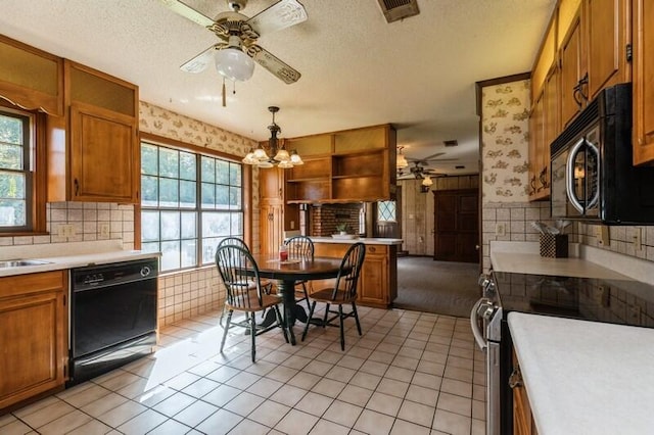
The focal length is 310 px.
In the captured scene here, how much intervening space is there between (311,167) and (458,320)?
2878 mm

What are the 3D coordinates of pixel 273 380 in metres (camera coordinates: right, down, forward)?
(-0.39, 1.17, 2.25)

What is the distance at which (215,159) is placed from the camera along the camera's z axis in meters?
4.31

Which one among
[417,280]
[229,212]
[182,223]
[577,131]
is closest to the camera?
[577,131]

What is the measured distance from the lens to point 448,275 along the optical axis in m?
6.27

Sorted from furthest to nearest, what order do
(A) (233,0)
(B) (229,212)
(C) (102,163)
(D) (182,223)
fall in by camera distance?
(B) (229,212) > (D) (182,223) > (C) (102,163) > (A) (233,0)

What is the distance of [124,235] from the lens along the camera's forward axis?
10.1 ft

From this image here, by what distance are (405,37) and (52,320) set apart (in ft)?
10.0

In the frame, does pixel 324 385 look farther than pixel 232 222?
No

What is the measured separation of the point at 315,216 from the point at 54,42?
362 centimetres

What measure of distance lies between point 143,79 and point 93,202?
1167 mm

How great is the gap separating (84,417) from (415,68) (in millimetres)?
3337

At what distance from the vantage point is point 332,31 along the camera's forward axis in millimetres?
2053

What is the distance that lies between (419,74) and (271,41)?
1290 millimetres

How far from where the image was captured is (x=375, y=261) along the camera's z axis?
159 inches

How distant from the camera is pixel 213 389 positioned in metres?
2.13

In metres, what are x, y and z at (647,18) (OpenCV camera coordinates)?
(0.89, -0.55, 0.86)

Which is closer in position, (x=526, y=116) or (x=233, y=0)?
(x=233, y=0)

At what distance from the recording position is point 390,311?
385 centimetres

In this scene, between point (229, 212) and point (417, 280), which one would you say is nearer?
point (229, 212)

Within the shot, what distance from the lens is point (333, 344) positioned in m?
2.88

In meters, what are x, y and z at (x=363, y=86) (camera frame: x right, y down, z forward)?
(0.34, -1.24, 2.93)

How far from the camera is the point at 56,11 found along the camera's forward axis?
6.13ft
